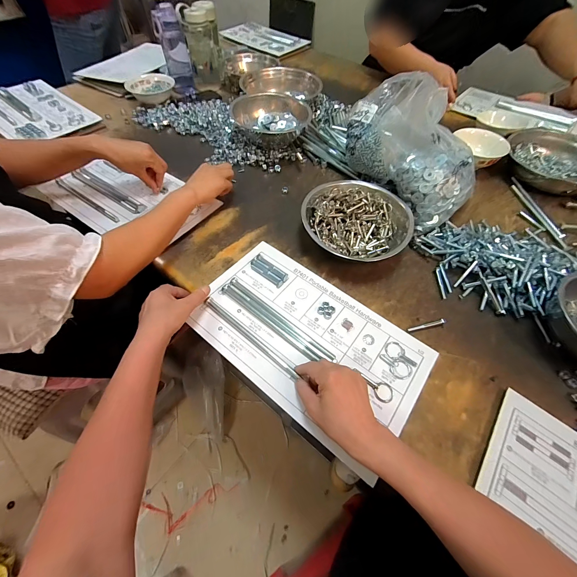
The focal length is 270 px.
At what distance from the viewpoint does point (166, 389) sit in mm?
942

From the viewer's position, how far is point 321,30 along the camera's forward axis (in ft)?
6.52

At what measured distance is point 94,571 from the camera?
20.9cm

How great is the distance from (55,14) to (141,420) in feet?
6.53

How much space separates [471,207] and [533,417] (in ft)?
1.60

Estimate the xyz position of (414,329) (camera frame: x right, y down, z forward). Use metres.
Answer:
(0.215, 0.069, 0.467)

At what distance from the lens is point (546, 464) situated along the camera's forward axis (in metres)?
0.37

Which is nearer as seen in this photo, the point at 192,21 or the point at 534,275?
the point at 534,275

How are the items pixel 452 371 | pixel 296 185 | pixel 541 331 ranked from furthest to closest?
pixel 296 185, pixel 541 331, pixel 452 371

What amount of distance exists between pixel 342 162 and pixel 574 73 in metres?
0.88

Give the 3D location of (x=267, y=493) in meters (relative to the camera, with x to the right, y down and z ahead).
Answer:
(-0.071, 0.702, 0.934)

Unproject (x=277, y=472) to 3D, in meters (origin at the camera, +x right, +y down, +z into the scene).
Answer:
(-0.039, 0.650, 0.963)

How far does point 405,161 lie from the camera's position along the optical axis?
0.56m

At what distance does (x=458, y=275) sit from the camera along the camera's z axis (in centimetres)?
55.2

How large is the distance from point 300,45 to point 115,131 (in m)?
0.95

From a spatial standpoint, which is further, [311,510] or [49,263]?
[311,510]

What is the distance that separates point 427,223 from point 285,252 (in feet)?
1.03

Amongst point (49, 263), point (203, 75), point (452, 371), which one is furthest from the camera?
point (203, 75)

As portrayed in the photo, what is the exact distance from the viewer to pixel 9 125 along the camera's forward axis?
0.78 m

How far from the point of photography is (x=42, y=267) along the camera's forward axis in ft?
1.07

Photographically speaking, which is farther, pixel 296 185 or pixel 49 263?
pixel 296 185

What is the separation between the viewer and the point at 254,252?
0.55 meters

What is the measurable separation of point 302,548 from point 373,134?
1189 millimetres
